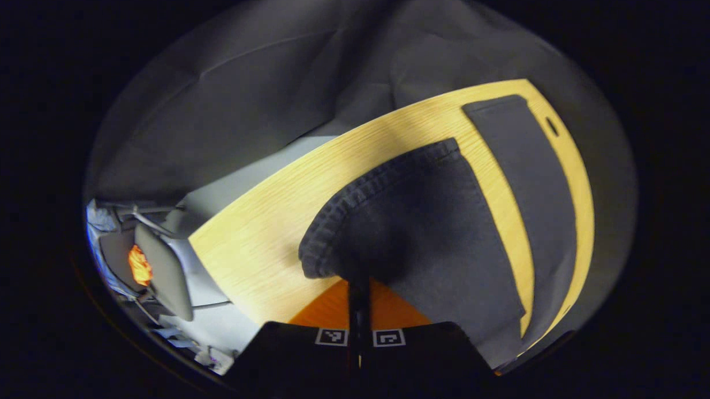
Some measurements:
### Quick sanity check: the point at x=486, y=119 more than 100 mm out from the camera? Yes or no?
yes

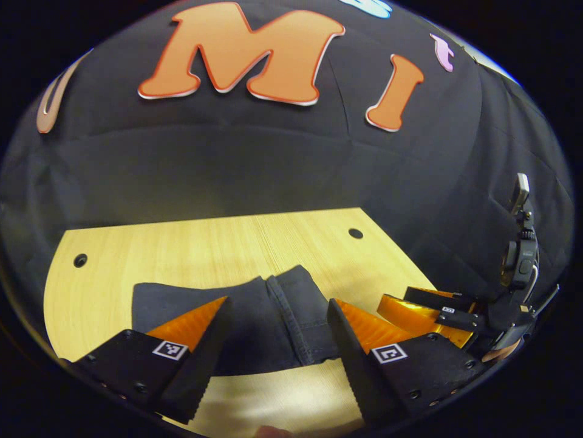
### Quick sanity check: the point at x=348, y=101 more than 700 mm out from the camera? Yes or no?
no

